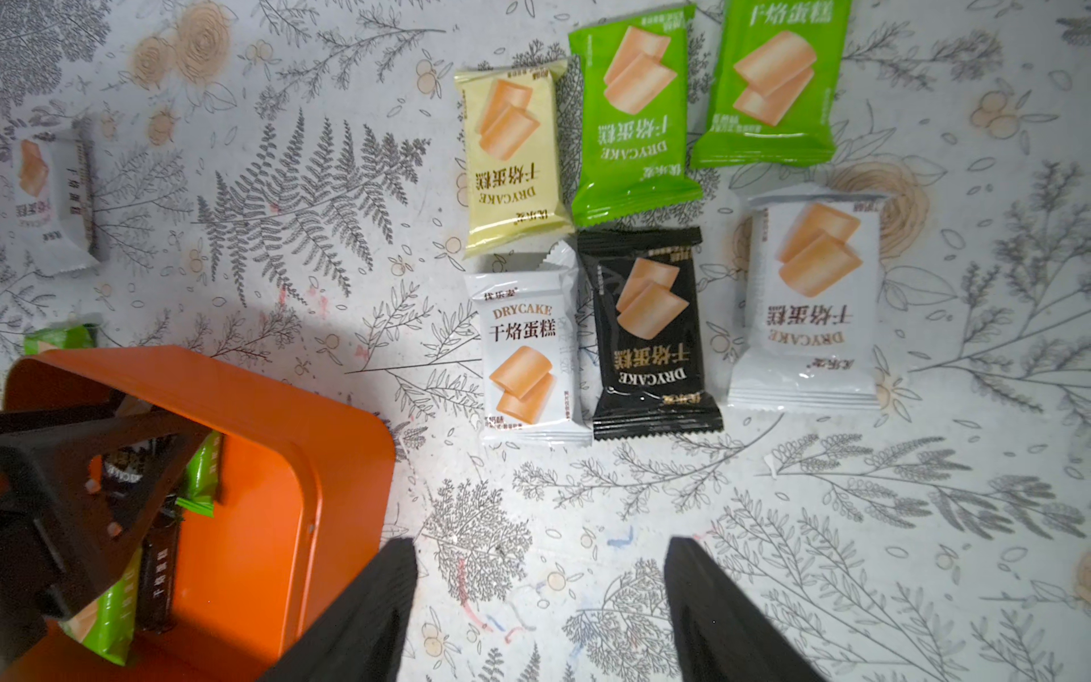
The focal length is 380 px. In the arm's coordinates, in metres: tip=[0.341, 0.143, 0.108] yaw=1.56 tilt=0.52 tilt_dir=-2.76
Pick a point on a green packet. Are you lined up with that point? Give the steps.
Green packet: at (782, 46)
Spot straight below the gripper: (584, 455)
Offset right in the picture ≈ 0.079 m
Offset up in the picture ≈ 0.159 m
Picture right, in the arm's axes = (cos(yaw), sin(yaw)) = (cos(1.56), sin(1.56)) = (0.011, 1.000)
Picture up, in the arm's axes = (-sin(yaw), cos(yaw)) = (-1.000, 0.011)
Move = offset right × picture right + offset up × picture up = 0.079 × (0.011, 1.000) + 0.159 × (-1.000, 0.011) = (-0.158, 0.081) m
Target = tip + move = (0.341, 0.143) + (-0.158, 0.081) = (0.183, 0.224) m
Length of the move = √((-0.158)² + 0.081²) = 0.178 m
Lined up (within 0.02 m)? 0.178 ≥ 0.02, so no
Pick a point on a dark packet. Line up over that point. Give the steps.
Dark packet: at (638, 266)
Spot straight below the gripper: (584, 455)
Offset right in the picture ≈ 0.025 m
Offset up in the picture ≈ 0.081 m
Picture right, in the arm's axes = (cos(yaw), sin(yaw)) = (cos(1.56), sin(1.56)) = (0.011, 1.000)
Picture up, in the arm's axes = (-sin(yaw), cos(yaw)) = (-1.000, 0.011)
Move = offset right × picture right + offset up × picture up = 0.025 × (0.011, 1.000) + 0.081 × (-1.000, 0.011) = (-0.081, 0.026) m
Target = tip + move = (0.341, 0.143) + (-0.081, 0.026) = (0.260, 0.169) m
Length of the move = √((-0.081)² + 0.026²) = 0.085 m
Lined up before the move (within 0.02 m)? 0.085 ≥ 0.02, so no
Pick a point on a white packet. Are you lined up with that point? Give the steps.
White packet: at (524, 304)
Spot straight below the gripper: (584, 455)
Offset right in the picture ≈ -0.026 m
Offset up in the picture ≈ 0.067 m
Picture right, in the arm's axes = (cos(yaw), sin(yaw)) = (cos(1.56), sin(1.56)) = (0.011, 1.000)
Picture up, in the arm's axes = (-sin(yaw), cos(yaw)) = (-1.000, 0.011)
Move = offset right × picture right + offset up × picture up = -0.026 × (0.011, 1.000) + 0.067 × (-1.000, 0.011) = (-0.067, -0.025) m
Target = tip + move = (0.341, 0.143) + (-0.067, -0.025) = (0.274, 0.118) m
Length of the move = √((-0.067)² + (-0.025)²) = 0.072 m
Lined up (within 0.02 m)? 0.072 ≥ 0.02, so no
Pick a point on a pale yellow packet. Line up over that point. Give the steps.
Pale yellow packet: at (509, 100)
Spot straight below the gripper: (584, 455)
Offset right in the picture ≈ -0.032 m
Offset up in the picture ≈ 0.153 m
Picture right, in the arm's axes = (cos(yaw), sin(yaw)) = (cos(1.56), sin(1.56)) = (0.011, 1.000)
Picture up, in the arm's axes = (-sin(yaw), cos(yaw)) = (-1.000, 0.011)
Move = offset right × picture right + offset up × picture up = -0.032 × (0.011, 1.000) + 0.153 × (-1.000, 0.011) = (-0.153, -0.030) m
Target = tip + move = (0.341, 0.143) + (-0.153, -0.030) = (0.188, 0.113) m
Length of the move = √((-0.153)² + (-0.030)²) = 0.156 m
Lined up before the move (within 0.02 m)? 0.156 ≥ 0.02, so no
